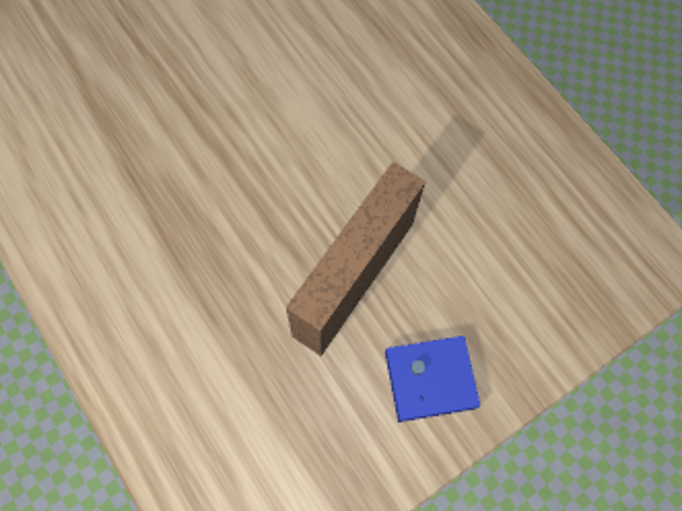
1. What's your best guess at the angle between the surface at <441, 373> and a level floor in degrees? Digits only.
0
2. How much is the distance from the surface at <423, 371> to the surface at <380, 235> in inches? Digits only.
5.0
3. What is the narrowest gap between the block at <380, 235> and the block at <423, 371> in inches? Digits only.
1.7
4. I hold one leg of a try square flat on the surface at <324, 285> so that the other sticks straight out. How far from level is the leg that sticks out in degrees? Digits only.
90
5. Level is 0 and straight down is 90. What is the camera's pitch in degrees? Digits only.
71
